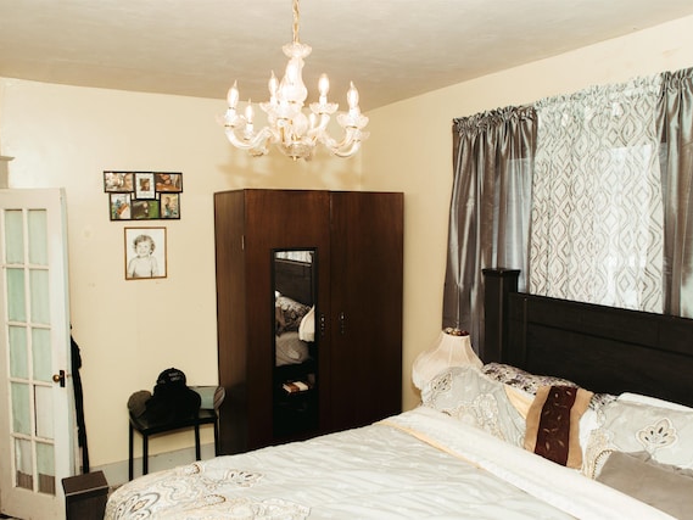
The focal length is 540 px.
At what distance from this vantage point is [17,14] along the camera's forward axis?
2223 mm

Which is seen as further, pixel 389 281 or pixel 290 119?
pixel 389 281

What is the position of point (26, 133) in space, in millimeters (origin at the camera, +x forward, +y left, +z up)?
(3394, 2049, 810)

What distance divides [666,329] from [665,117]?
3.06 ft

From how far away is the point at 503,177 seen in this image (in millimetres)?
3174

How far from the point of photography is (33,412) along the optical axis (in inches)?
128

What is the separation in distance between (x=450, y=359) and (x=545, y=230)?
904 mm

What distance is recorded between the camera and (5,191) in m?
3.19

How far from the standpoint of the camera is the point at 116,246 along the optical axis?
12.2 feet

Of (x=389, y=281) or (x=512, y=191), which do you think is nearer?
(x=512, y=191)

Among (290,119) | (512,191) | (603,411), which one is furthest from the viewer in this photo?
(512,191)

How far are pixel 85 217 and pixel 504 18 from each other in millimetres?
2846

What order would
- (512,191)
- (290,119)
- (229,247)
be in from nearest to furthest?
(290,119) < (512,191) < (229,247)

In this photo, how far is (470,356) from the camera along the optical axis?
319cm

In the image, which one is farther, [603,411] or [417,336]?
[417,336]

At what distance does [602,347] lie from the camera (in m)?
2.65

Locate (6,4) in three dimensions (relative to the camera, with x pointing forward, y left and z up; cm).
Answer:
(211, 135, 102)

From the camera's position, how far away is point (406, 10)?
2.25 m

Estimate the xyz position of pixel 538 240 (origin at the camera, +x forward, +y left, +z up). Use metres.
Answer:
(3.02, -1.07, 0.11)

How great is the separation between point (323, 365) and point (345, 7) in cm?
235

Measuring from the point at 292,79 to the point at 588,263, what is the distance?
185 centimetres

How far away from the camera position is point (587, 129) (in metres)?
2.76

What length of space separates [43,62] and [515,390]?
3.08m
